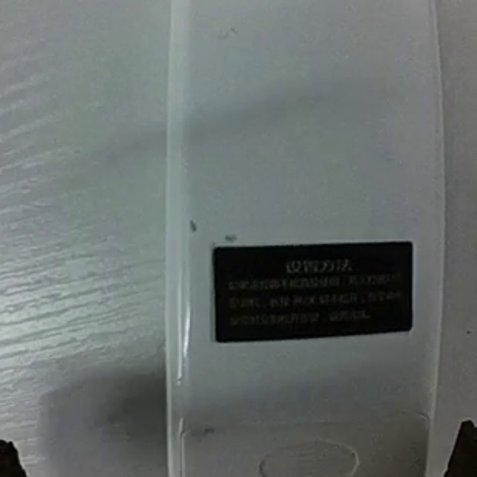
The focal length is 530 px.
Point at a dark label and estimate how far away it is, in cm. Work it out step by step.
Pixel: (314, 294)
Opposite edges: (213, 295), (410, 289)
Size in pixels = √((410 − 213)² + (295 − 289)²) = 197 px
True size ≈ 3.7 cm
Depth = focal length × true size / size in pixels = 530 × 3.7 / 197 = 10.0 cm
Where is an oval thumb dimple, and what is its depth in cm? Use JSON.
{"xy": [314, 462], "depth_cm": 9.3}
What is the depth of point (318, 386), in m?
0.09
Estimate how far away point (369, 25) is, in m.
0.10
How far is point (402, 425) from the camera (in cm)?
9.4
